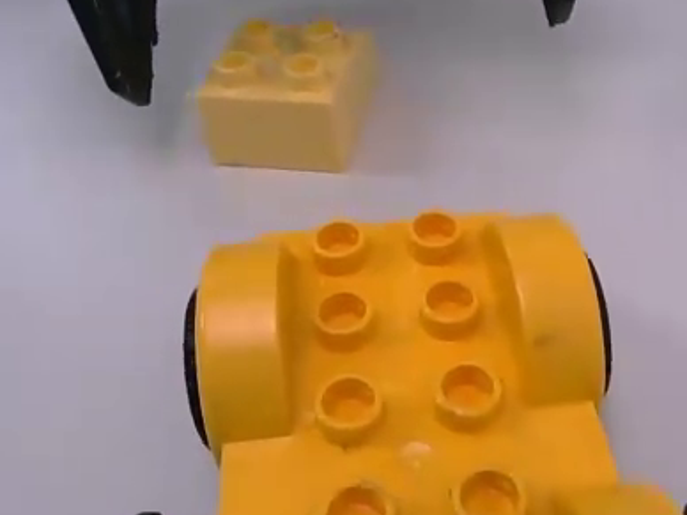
1. Please report the distance between the lens and the spot at pixel 298,234. Give it in millimetres. Digits only.
119
2. how far away is the spot at pixel 273,144 from the camera in this shot
Give it in millimetres. Digits only.
166
3. How far does the camera sit from the spot at pixel 291,299? Give it in millimetres. Digits only.
104
